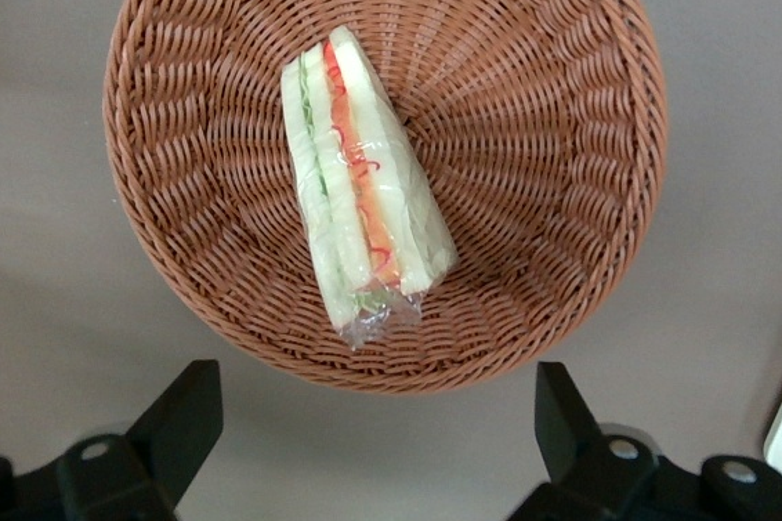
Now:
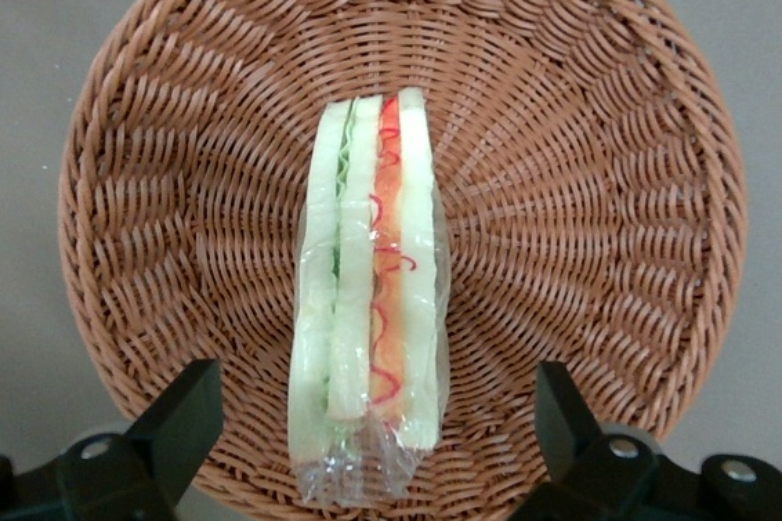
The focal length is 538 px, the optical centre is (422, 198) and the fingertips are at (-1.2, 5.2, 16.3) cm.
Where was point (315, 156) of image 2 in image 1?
[286, 112]
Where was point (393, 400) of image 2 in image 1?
[387, 264]
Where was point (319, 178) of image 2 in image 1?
[293, 129]
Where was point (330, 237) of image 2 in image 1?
[313, 168]
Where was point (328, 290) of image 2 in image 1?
[321, 206]
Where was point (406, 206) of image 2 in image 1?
[359, 123]
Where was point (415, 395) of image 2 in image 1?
[400, 256]
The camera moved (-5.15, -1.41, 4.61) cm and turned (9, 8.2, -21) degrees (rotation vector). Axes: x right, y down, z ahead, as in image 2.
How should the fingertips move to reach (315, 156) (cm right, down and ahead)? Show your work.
Same point in image 1: (286, 112)
Lens distortion: small
Without the rotation = (286, 112) rotated by (-9, -8.2, 21) degrees = (232, 136)
Disparity in x = 232 − 315 = -83 px
Pixels from centre = 232 − 422 = -190 px
Depth = (focal length × move right − pixels from centre × move ahead) ÷ disparity = (538 × (-5.15) − (-190) × 4.61) ÷ (-83) = (-2770.7 − (-875.9)) ÷ (-83) = -1894.8 ÷ (-83) = 22.8 cm
Right of the camera = (x − centre x) × depth ÷ focal length = (315 − 422) × 22.8 ÷ 538 = -4.5 cm
Down from the camera = (y − centre y) × depth ÷ focal length = (156 − 198) × 22.8 ÷ 538 = -1.8 cm
Offset = (right, down, depth) − fingertips = (-4.5, -1.8, 22.8) − (-1.2, 5.2, 16.3) = (-3.3, -7.0, 6.5) cm
Is that point where the fingertips would close? no
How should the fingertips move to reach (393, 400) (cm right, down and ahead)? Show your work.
Same point in image 1: (387, 264)
Lens distortion: small
Without the rotation = (387, 264) rotated by (-9, -8.2, 21) degrees = (269, 320)
Disparity in x = 269 − 393 = -124 px
Pixels from centre = 269 − 422 = -153 px
Depth = (focal length × move right − pixels from centre × move ahead) ÷ disparity = (538 × (-5.15) − (-153) × 4.61) ÷ (-124) = (-2770.7 − (-705.33)) ÷ (-124) = -2065.37 ÷ (-124) = 16.7 cm
Right of the camera = (x − centre x) × depth ÷ focal length = (393 − 422) × 16.7 ÷ 538 = -0.9 cm
Down from the camera = (y − centre y) × depth ÷ focal length = (400 − 198) × 16.7 ÷ 538 = 6.3 cm
Offset = (right, down, depth) − fingertips = (-0.9, 6.3, 16.7) − (-1.2, 5.2, 16.3) = (0.3, 1.1, 0.4) cm
Is that point where the fingertips would close? maybe
